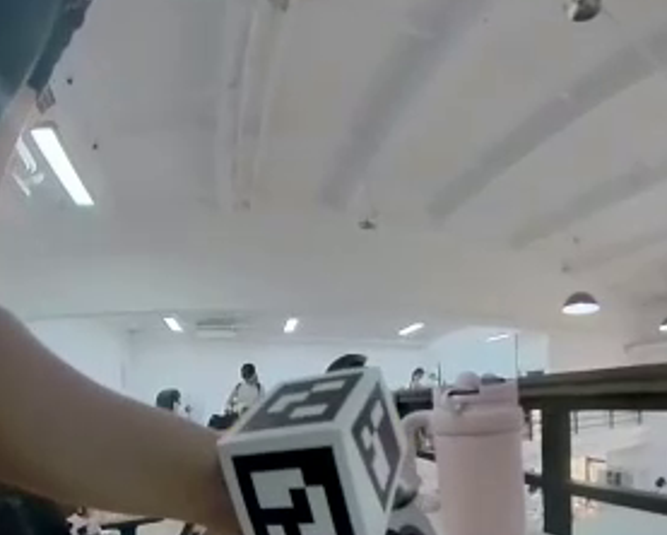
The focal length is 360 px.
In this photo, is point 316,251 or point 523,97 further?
point 316,251

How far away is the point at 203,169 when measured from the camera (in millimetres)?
4364

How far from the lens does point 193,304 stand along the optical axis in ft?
15.868

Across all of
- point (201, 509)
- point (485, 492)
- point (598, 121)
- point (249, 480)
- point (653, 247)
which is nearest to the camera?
point (249, 480)

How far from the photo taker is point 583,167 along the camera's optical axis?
11.894 feet

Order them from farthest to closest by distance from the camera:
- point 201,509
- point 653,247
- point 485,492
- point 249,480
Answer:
point 653,247
point 485,492
point 201,509
point 249,480

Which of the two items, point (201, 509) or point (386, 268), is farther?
point (386, 268)

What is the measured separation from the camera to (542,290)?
532.3 cm

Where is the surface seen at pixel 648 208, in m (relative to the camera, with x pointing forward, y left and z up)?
(3.705, -3.819, 1.132)

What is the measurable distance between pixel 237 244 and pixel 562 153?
3.883m

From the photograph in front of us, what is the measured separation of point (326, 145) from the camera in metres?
4.140

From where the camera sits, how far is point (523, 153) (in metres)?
3.736

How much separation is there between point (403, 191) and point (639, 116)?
9.216 feet

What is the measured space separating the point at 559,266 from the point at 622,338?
1.924 metres

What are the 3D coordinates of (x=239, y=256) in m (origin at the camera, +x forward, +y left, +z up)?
(4.959, 1.148, 0.154)

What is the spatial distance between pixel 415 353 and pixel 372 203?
8.193 ft

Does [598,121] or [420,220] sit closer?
[598,121]

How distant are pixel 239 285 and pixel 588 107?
14.027ft

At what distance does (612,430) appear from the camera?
17.006 ft

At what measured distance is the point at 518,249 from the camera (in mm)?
5339

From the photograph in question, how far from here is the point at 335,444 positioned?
13.8 cm

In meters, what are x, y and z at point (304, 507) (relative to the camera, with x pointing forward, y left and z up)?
(0.138, 0.020, -0.096)

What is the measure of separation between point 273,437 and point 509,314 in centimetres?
575.8
